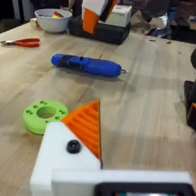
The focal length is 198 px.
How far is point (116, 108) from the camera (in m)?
0.461
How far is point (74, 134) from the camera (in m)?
0.150
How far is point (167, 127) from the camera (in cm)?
42.2
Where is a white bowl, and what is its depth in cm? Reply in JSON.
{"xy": [52, 19], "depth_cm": 77.6}
